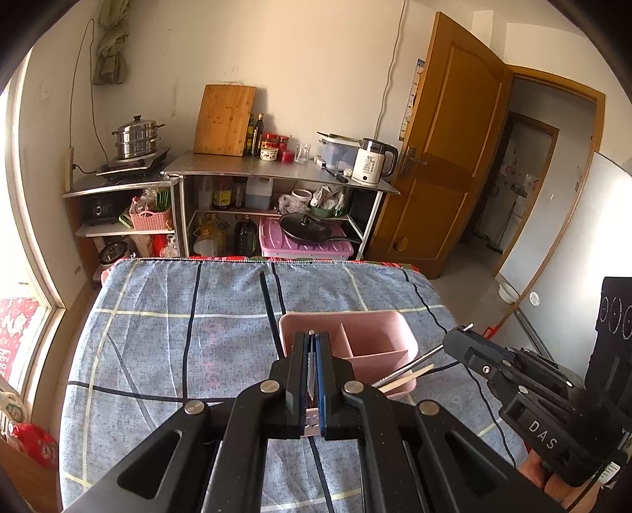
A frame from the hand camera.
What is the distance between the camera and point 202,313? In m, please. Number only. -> 0.389
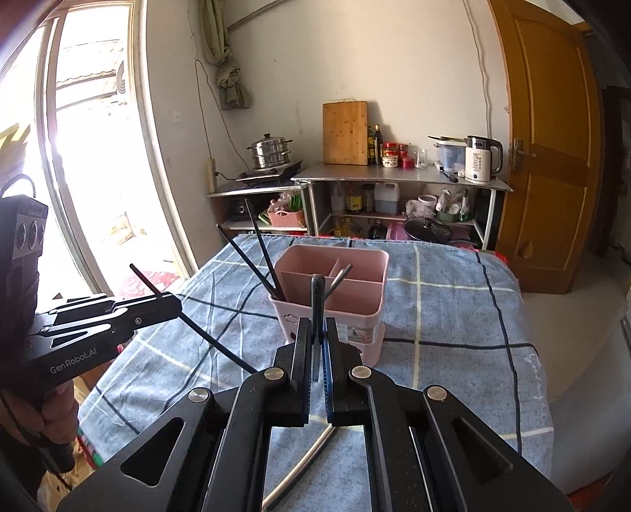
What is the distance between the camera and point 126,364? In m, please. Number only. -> 0.350
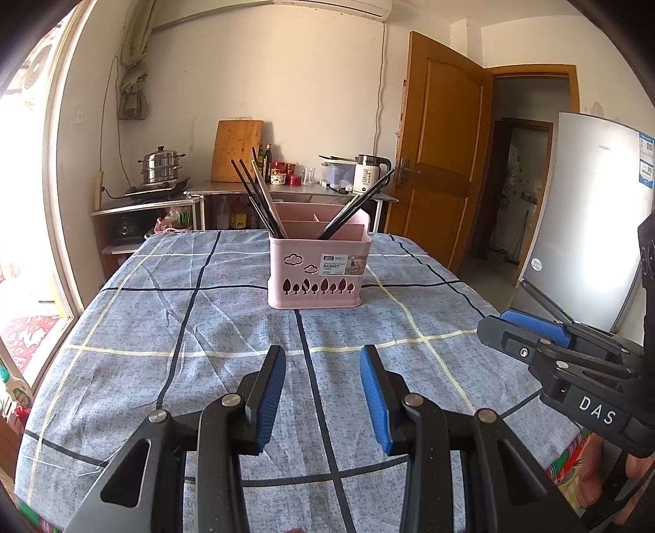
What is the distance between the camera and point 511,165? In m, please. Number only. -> 2.477
